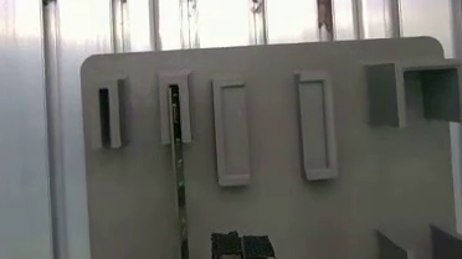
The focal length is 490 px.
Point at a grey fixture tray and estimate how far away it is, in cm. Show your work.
Location: (317, 150)
Edges: (88, 193), (449, 174)
Size in the image = √((449 - 88)² + (193 - 174)²) = 361 px
Real size ≈ 20.5 cm
Distance from the camera = focal length · real size / size in the image = 490 · 20.5 / 361 = 27.8 cm
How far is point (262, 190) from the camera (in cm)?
27.5
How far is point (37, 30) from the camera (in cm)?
28.2
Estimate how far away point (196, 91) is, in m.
0.275
